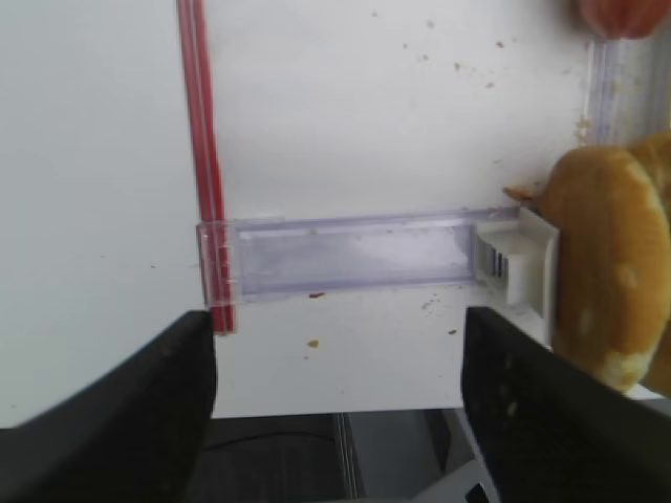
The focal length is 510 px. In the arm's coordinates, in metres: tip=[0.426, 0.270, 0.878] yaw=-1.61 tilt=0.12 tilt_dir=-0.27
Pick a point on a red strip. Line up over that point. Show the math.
Red strip: pixel (211, 186)
Spot straight below the gripper: (329, 224)
Error right in the image ≈ -0.051 m
Error up in the image ≈ 0.018 m
Image right, in the arm's axes = (cos(yaw), sin(yaw)) = (cos(-1.61), sin(-1.61)) = (-0.039, -0.999)
Image up, in the arm's axes = (-sin(yaw), cos(yaw)) = (0.999, -0.039)
Move = error right × image right + error up × image up = -0.051 × (-0.039, -0.999) + 0.018 × (0.999, -0.039) = (0.020, 0.050) m
Goal = tip + move = (0.426, 0.270) + (0.020, 0.050) = (0.446, 0.320) m
Distance to move = √(0.020² + 0.050²) = 0.054 m
Lined up before the move (within 0.02 m)? 0.054 ≥ 0.02, so no
